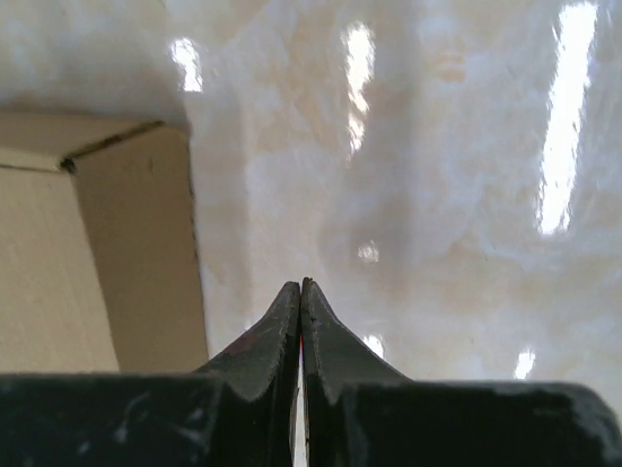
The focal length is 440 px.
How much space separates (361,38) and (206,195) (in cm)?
8.3

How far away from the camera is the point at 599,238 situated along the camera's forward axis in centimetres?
14.2

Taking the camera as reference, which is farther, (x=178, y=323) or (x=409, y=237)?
(x=178, y=323)

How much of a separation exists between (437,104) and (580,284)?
80 mm

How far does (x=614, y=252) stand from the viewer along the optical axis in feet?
0.47

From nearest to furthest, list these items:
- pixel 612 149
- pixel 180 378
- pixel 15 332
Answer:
1. pixel 180 378
2. pixel 612 149
3. pixel 15 332

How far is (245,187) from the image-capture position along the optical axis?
169 mm

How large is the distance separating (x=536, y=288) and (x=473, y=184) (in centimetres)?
4.5

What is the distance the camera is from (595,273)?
147 mm

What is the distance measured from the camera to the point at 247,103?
15.4 centimetres

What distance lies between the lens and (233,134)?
0.527 ft

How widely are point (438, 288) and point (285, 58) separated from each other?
9.9 cm

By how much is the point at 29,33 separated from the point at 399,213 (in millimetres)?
154

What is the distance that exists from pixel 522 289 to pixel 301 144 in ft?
0.31

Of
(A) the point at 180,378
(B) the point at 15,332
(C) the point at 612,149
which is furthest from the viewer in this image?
(B) the point at 15,332

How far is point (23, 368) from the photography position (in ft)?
0.55

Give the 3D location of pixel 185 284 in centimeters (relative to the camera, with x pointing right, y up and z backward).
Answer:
(-5.1, -2.1, -18.2)

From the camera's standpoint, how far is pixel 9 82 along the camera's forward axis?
177 mm

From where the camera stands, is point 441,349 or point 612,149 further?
point 441,349

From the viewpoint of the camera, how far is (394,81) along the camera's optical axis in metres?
0.14

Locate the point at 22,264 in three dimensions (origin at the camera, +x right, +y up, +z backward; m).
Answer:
(-0.093, -0.010, -0.142)

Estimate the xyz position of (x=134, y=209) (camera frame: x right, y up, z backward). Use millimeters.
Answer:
(-58, 8, -146)

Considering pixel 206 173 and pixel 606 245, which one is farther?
pixel 206 173
